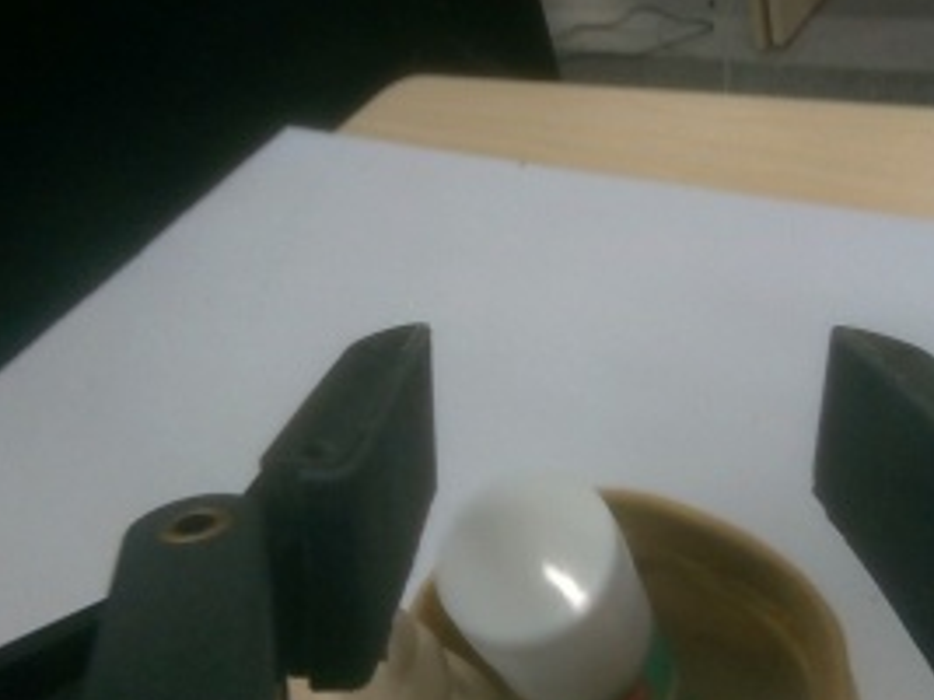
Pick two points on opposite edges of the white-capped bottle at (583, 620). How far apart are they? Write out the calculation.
Real span ~ 2.2 cm
Edge pixels: (494, 665), (641, 592)
Span in the image = sqrt((641 - 494)**2 + (665 - 592)**2) = 164 px
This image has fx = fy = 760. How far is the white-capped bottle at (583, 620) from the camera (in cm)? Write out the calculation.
Distance = focal length * real span / span in the image = 760 * 2.2 / 164 = 10.2 cm
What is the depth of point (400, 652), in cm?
10.4
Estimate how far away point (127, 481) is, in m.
0.299
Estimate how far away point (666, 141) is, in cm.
38.6
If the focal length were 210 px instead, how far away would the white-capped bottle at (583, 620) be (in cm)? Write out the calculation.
Distance = focal length * real span / span in the image = 210 * 2.2 / 164 = 2.8 cm
